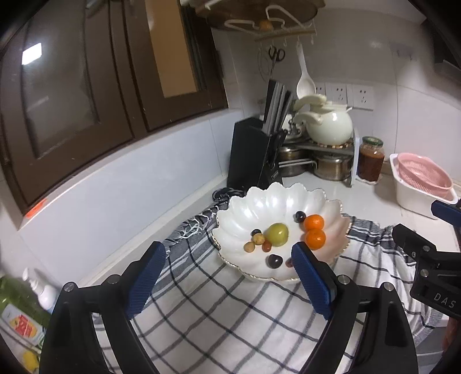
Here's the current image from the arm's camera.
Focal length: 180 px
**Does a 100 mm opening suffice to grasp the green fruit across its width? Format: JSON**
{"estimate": true}

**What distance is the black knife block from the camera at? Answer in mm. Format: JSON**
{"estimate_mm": 451}

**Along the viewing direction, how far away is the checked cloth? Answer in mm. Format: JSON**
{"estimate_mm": 250}

